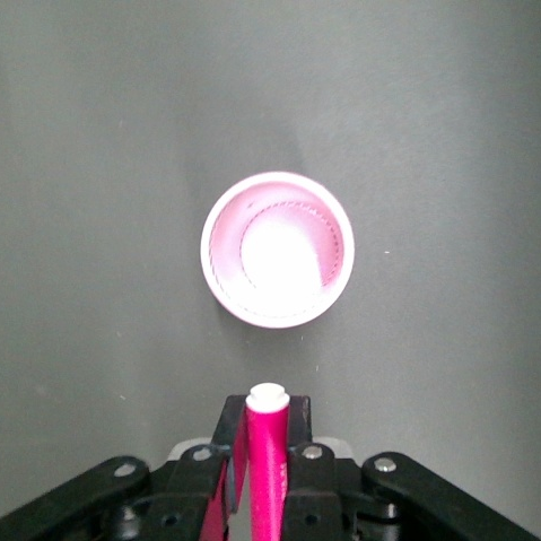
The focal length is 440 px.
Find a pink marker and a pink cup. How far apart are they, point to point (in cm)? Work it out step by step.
Pink marker: at (267, 403), depth ≈ 14.5 cm
Pink cup: at (277, 240), depth ≈ 34.9 cm
Offset in the image plane ≈ 7.1 cm
Depth offset = 34.9 - 14.5 = 20.4 cm
Total distance = sqrt(offset in the image plane^2 + depth offset^2) = sqrt(7.1^2 + 20.4^2) = 21.6 cm
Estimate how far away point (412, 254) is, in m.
0.345
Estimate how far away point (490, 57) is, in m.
0.336
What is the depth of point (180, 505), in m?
0.090
